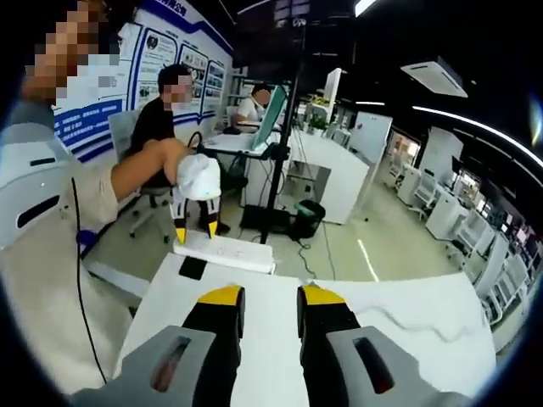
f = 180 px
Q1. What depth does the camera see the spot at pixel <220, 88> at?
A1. About 10 feet

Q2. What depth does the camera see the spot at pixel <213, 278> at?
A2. About 1 foot

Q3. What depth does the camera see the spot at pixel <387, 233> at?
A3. About 7 feet

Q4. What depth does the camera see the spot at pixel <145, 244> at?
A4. About 4 feet

